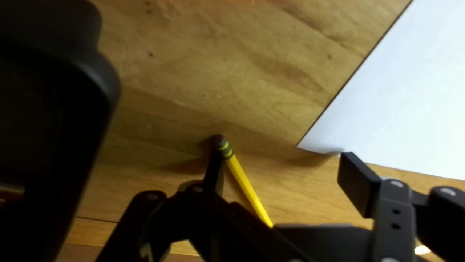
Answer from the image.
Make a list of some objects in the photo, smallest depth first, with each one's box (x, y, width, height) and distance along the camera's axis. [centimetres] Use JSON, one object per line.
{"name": "white paper sheet", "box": [298, 0, 167, 180], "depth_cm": 14.1}
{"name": "yellow pencil", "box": [215, 135, 58, 92], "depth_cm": 14.7}

